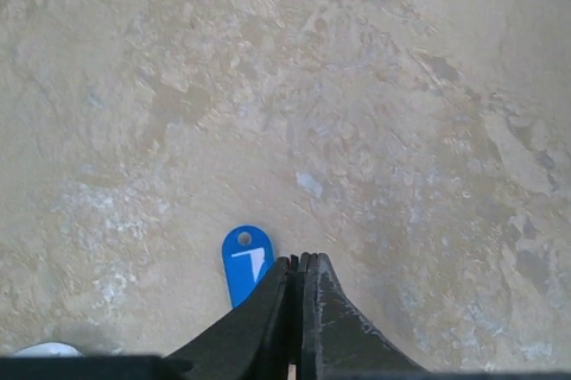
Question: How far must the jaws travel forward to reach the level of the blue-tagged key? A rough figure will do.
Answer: 47 mm.

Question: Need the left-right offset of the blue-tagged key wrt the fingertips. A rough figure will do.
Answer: 29 mm left.

